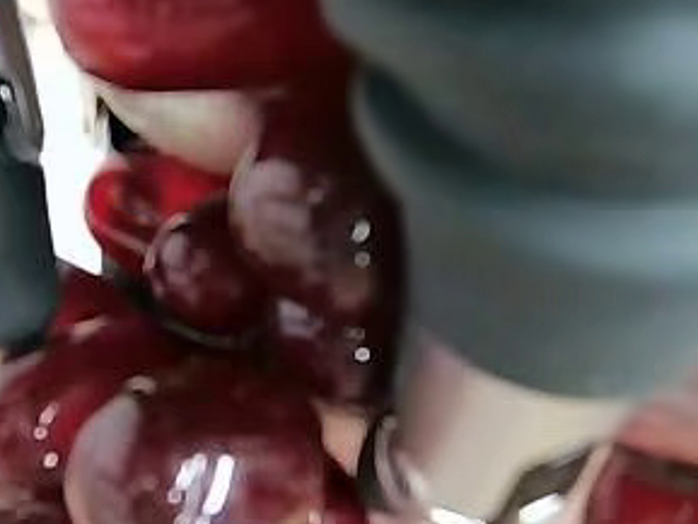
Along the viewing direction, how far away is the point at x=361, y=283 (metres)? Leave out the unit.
0.07
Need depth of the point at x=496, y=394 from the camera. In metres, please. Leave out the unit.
0.07
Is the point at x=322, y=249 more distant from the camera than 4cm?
yes
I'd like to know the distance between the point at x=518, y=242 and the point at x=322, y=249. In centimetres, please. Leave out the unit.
2
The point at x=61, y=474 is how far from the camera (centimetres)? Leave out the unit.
8
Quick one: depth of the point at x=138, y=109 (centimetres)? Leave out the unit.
8
